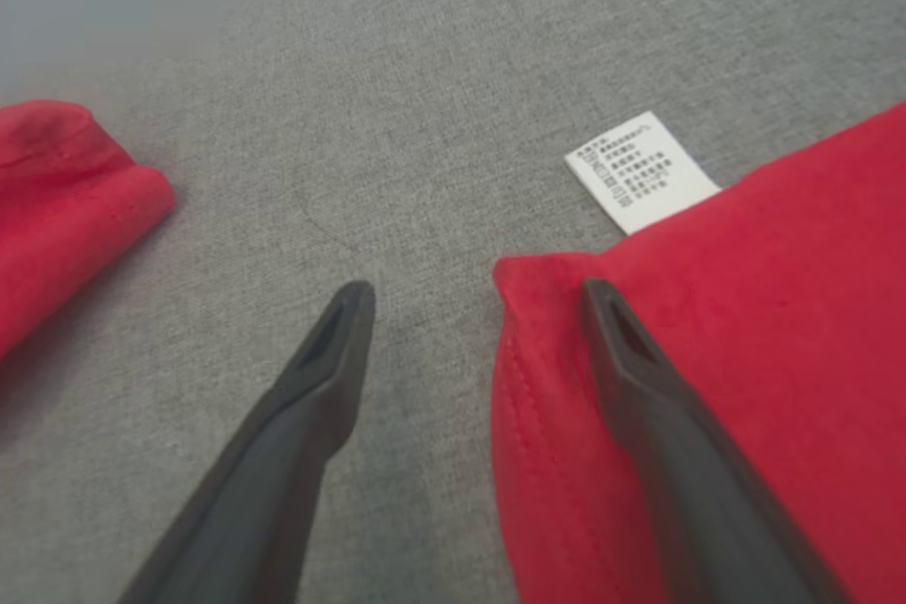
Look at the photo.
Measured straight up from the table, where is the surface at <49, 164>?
2.6 centimetres
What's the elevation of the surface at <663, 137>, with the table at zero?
0.0 centimetres
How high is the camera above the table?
10.1 centimetres
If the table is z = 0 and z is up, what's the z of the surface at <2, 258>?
2.4 centimetres
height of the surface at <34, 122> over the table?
3.5 centimetres
